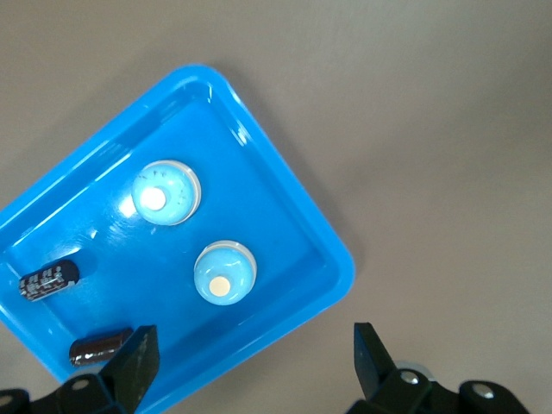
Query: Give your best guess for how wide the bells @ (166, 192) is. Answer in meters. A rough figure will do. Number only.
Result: 0.06
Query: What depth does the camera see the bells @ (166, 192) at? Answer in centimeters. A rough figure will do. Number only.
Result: 30
